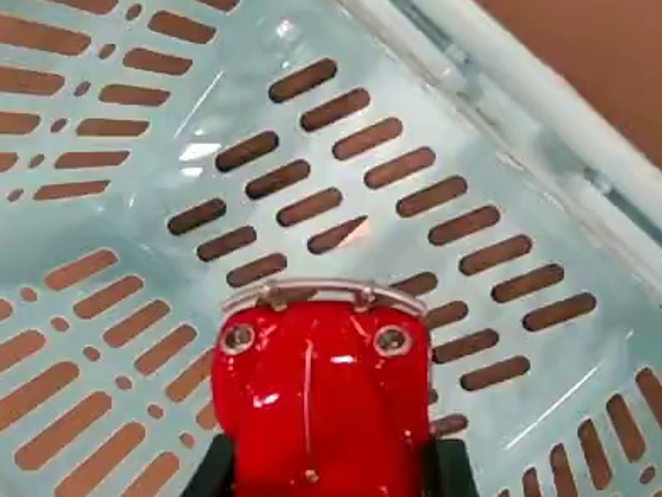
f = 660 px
- From this vantage point, how far off is pixel (95, 210)? Reply in plain English.
- The estimated depth of pixel (95, 210) from the camera is 0.347 metres.
- From this vantage point, how far off is pixel (409, 398)? Reply in plain English.
- The estimated depth of pixel (409, 398) from the camera is 0.132 metres.
- From this vantage point, how far off is pixel (169, 31)? Reply in plain English.
- The estimated depth of pixel (169, 31) from the camera is 0.289 metres.
- From this vantage point, how far off is pixel (189, 49)? Reply in plain English.
- The estimated depth of pixel (189, 49) from the camera is 0.311 metres.
- From this vantage point, how far off is pixel (26, 176)? Reply in plain English.
- The estimated depth of pixel (26, 176) from the camera is 0.285 metres.
- From this vantage point, how far off is pixel (235, 349)? Reply in plain English.
- The estimated depth of pixel (235, 349) from the camera is 0.136 metres.
